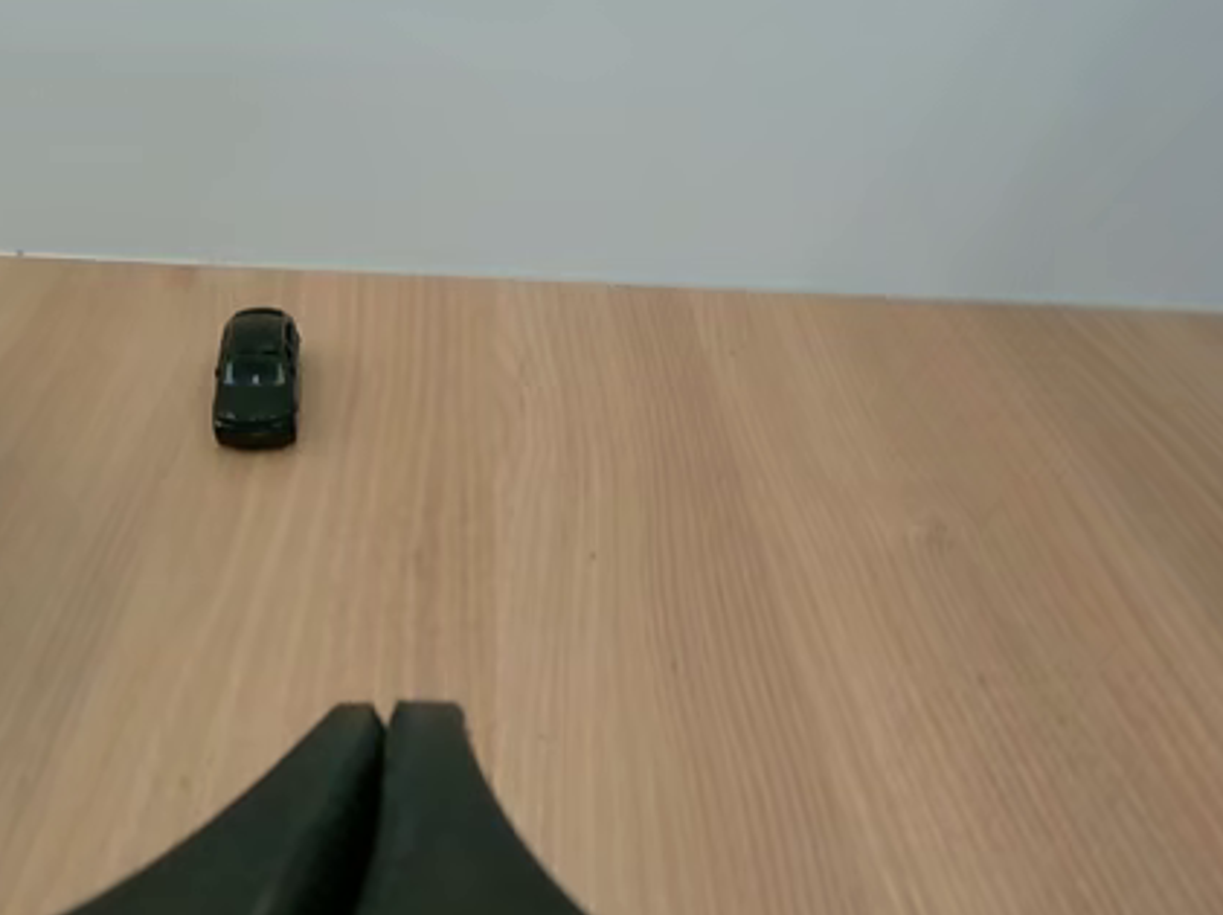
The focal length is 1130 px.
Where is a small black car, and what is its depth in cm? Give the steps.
Location: (259, 352)
Endpoints: (216, 379), (297, 379)
Apparent size = 297 - 216 = 81 px
True size: about 2.7 cm
Distance from the camera = focal length * true size / apparent size = 1130 * 2.7 / 81 = 37.7 cm
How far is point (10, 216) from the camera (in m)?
0.468
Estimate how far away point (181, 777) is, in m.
0.265
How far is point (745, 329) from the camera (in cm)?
46.4
